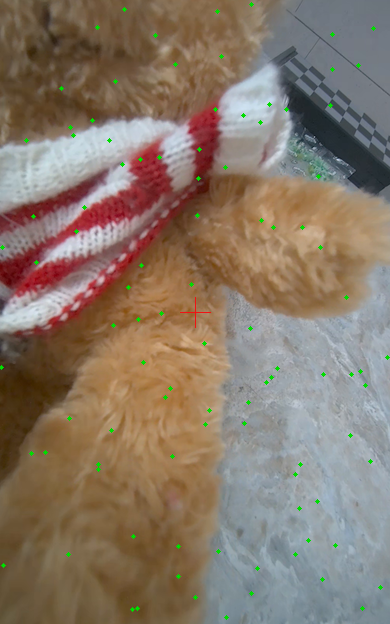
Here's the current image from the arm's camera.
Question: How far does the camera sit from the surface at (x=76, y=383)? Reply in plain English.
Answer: 84 millimeters or so.

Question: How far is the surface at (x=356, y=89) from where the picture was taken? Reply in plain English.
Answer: The surface at (x=356, y=89) sits about 575 millimeters away.

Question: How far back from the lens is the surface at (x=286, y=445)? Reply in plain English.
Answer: That's 201 millimeters.

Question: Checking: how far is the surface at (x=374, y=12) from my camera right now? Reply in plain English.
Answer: Somewhere near 497 millimeters.

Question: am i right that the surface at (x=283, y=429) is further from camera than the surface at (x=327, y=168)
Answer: Nope

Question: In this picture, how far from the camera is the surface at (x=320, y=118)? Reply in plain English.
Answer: 400 millimeters.

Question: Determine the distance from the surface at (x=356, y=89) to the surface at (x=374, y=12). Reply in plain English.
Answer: About 101 millimeters apart.

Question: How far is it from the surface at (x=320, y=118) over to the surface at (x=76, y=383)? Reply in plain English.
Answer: Best guess: 482 millimeters.

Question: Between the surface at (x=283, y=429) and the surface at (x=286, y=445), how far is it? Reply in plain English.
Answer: Straight line: 12 millimeters.

